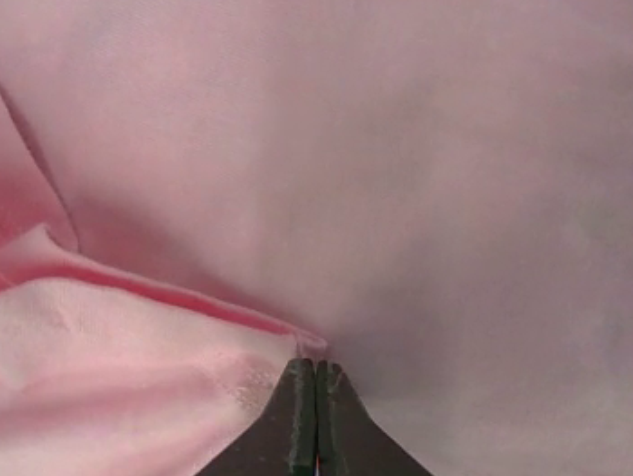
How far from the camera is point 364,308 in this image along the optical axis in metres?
0.144

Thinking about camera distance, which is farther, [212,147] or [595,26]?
[212,147]

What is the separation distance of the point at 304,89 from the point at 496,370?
0.218 feet

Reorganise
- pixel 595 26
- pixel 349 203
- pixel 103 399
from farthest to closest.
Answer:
1. pixel 103 399
2. pixel 349 203
3. pixel 595 26

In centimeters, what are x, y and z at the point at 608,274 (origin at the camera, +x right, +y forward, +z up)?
(5.2, 12.5, -0.6)

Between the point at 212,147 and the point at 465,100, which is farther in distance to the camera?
the point at 212,147

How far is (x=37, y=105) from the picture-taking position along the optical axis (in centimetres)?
16.8

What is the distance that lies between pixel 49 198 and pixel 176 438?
65mm

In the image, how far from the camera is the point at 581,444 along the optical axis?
0.131 metres

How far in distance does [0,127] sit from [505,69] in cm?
11.8

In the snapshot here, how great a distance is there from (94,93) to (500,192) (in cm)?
9.2

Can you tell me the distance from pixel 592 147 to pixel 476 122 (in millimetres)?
21

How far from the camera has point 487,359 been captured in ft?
0.445

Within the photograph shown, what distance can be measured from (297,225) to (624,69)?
0.067 meters

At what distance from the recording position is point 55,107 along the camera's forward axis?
0.545ft

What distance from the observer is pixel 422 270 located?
0.453 feet

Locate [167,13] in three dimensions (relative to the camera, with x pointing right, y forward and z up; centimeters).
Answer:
(-3.1, 15.2, 4.7)

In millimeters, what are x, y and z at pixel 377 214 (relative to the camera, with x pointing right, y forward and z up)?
(12, 140, 4)

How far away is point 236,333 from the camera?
0.499ft

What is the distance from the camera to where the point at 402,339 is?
0.142 metres

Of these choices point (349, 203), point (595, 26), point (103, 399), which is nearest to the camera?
point (595, 26)

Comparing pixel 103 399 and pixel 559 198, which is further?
pixel 103 399

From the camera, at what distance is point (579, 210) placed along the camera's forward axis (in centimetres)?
12.6
